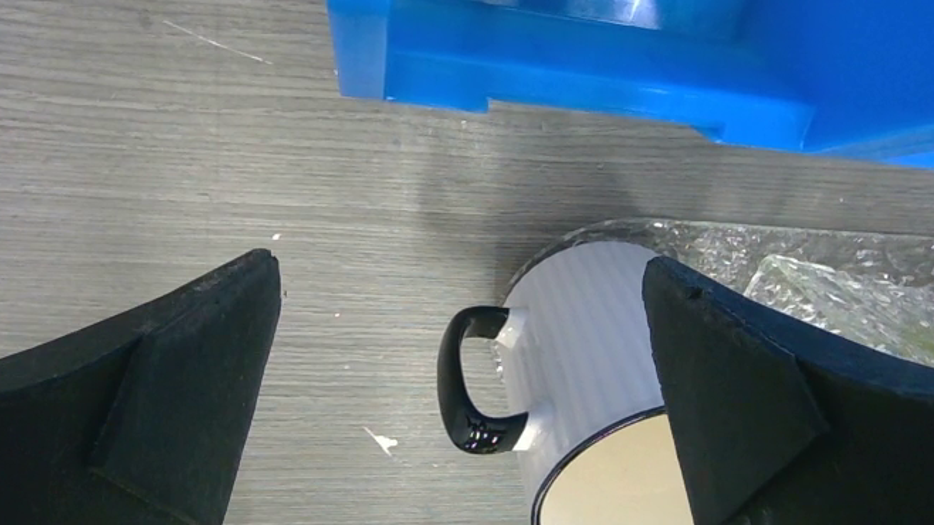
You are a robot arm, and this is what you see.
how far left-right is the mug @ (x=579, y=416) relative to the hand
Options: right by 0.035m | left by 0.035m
right by 0.035m
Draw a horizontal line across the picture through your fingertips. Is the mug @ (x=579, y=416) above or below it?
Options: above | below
below
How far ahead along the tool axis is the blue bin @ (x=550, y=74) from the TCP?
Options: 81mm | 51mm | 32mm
51mm
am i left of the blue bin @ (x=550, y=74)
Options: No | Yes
Yes
